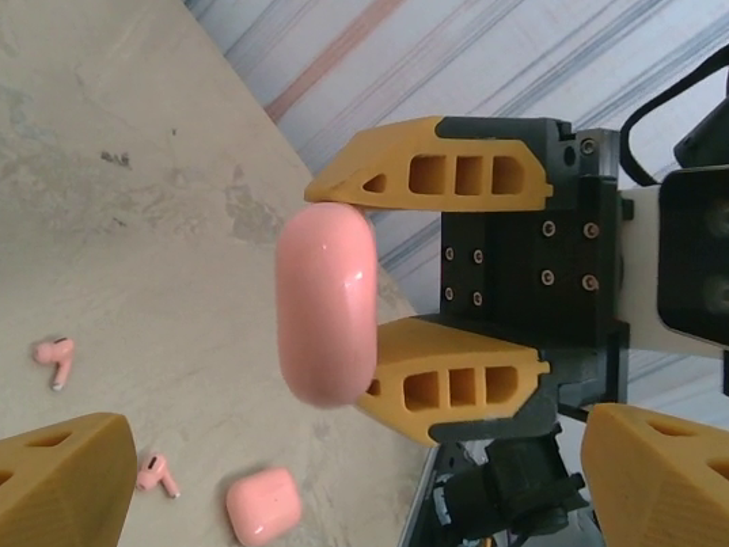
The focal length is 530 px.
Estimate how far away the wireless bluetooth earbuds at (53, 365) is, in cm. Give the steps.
Physical size ≈ 3.1 cm
Edge pixels: (53, 340), (53, 390)
Size in pixels = 390 - 340 = 50 px
Depth = focal length × physical size / size in pixels = 530 × 3.1 / 50 = 32.9 cm
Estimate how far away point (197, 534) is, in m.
0.341
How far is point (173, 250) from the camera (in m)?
0.471
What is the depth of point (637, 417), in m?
0.085
